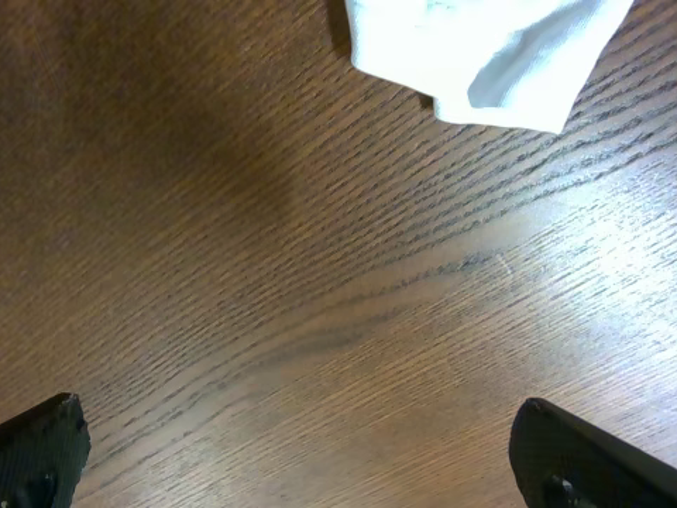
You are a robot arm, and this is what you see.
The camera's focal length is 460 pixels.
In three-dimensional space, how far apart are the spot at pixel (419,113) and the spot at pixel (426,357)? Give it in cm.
9.1
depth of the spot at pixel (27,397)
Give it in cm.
17.2
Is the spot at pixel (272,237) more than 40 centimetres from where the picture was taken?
no
